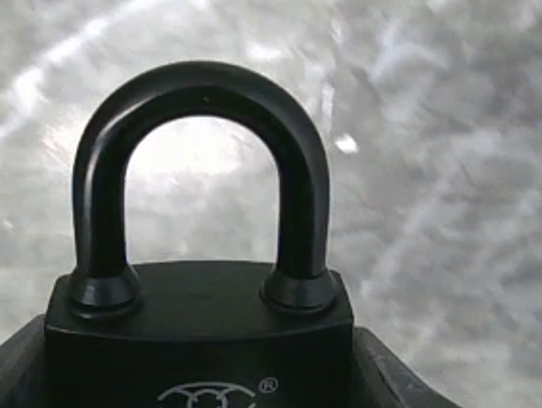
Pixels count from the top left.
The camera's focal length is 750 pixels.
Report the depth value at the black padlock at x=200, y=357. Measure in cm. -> 12.3 cm
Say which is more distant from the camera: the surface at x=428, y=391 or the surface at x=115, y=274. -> the surface at x=115, y=274
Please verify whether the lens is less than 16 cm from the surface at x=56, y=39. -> no
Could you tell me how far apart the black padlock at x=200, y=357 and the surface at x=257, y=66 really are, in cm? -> 16.0 cm
